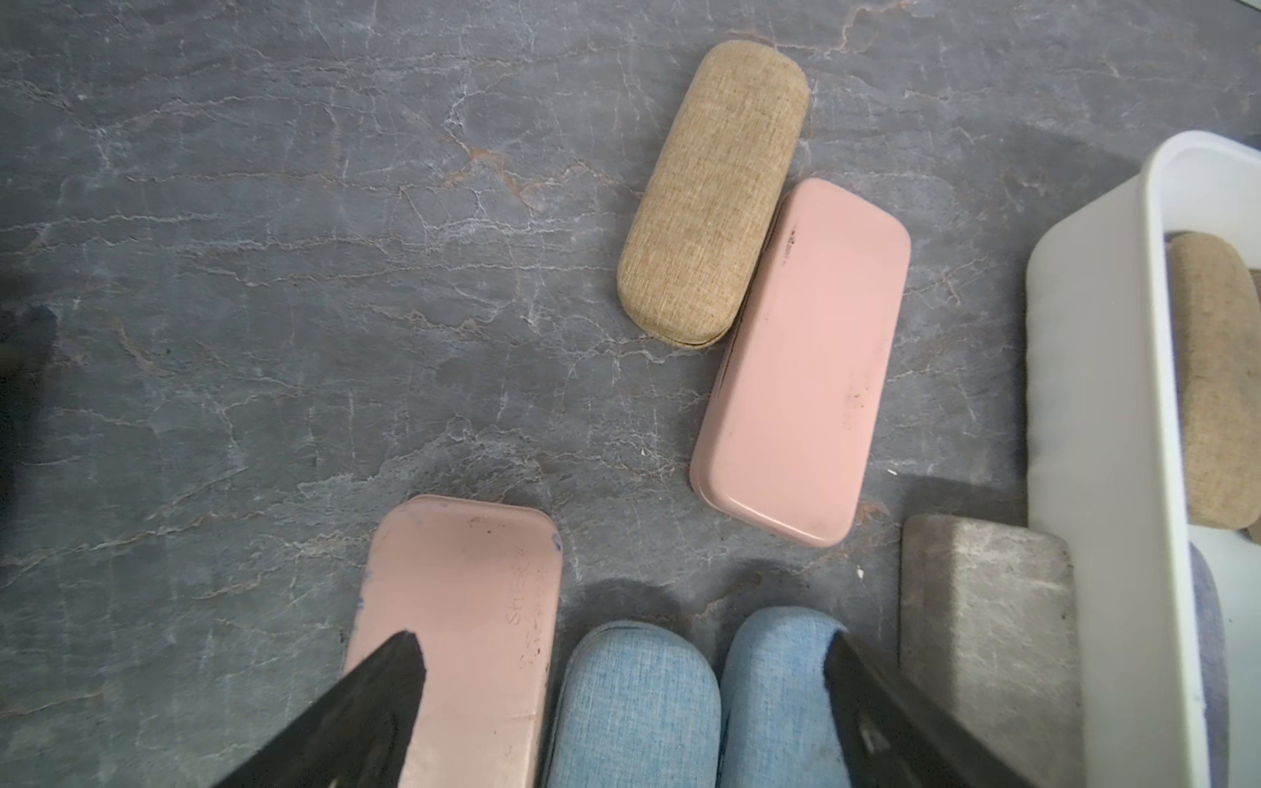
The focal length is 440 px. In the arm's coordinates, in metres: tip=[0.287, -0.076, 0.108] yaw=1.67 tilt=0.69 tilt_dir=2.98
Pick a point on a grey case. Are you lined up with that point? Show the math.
Grey case: at (983, 614)
Where the gripper would land if lowered straight down: (576, 567)
Offset right in the image ~ 0.174 m
Offset up in the image ~ -0.018 m
Image right, in the arm's axes = (cos(yaw), sin(yaw)) = (cos(1.67), sin(1.67)) = (-0.099, 0.995)
Image up, in the arm's axes = (-sin(yaw), cos(yaw)) = (-0.995, -0.099)
Move = offset right * image right + offset up * image up = 0.174 * (-0.099, 0.995) + (-0.018) * (-0.995, -0.099) = (0.001, 0.175) m
Goal = tip + move = (0.287, -0.076) + (0.001, 0.175) = (0.288, 0.099) m
Distance to move = sqrt(0.001**2 + 0.175**2) = 0.175 m
Lined up (within 0.02 m)? 0.175 >= 0.02, so no
